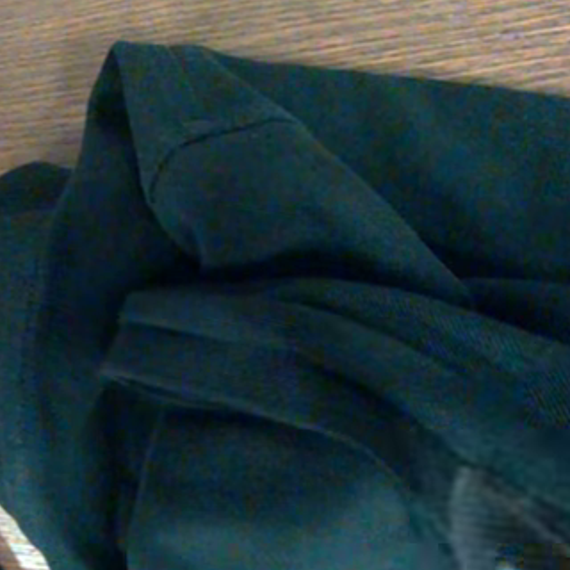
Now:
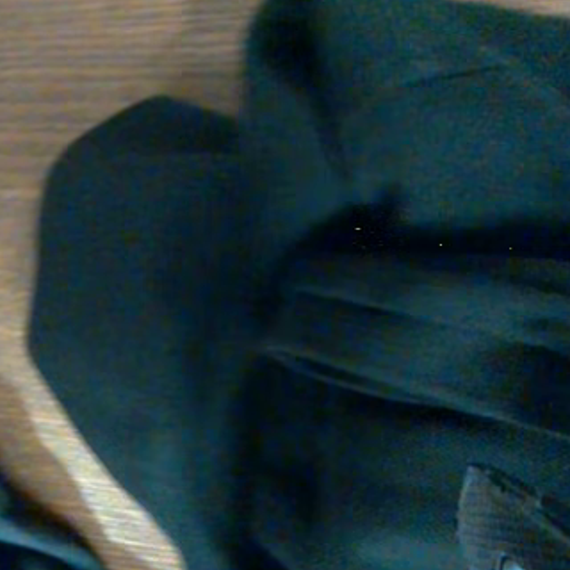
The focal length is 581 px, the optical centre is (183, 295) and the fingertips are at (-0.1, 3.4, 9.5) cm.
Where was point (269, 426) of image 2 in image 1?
[118, 441]
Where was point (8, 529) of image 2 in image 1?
out of view
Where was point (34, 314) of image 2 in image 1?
out of view
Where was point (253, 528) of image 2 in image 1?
[122, 539]
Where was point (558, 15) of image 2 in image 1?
[352, 68]
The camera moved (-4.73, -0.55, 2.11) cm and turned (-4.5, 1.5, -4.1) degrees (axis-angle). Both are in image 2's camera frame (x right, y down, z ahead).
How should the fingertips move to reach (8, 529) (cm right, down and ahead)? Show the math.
Match in image 1: out of view, so can't triangulate
Estimated depth ≈ 19.0 cm
Right of the camera = (x − centre x) × depth / focal length = (8 − 183) × 19.0 / 581 = -5.7 cm
Down from the camera = (y − centre y) × depth / focal length = (529 − 295) × 19.0 / 581 = 7.7 cm
From the fingertips = (right, down, depth) − fingertips = (-5.7, 7.7, 19.0) − (-0.1, 3.4, 9.5) = (-5.6, 4.3, 9.5) cm
Between the fingers? no
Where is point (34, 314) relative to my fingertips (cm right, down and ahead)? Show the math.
Match in image 1: out of view, so can't triangulate
Estimated depth ≈ 17.3 cm
Right of the camera = (x − centre x) × depth / focal length = (34 − 183) × 17.3 / 581 = -4.4 cm
Down from the camera = (y − centre y) × depth / focal length = (314 − 295) × 17.3 / 581 = 0.6 cm
From the fingertips = (right, down, depth) − fingertips = (-4.4, 0.6, 17.3) − (-0.1, 3.4, 9.5) = (-4.3, -2.8, 7.8) cm
Between the fingers? no
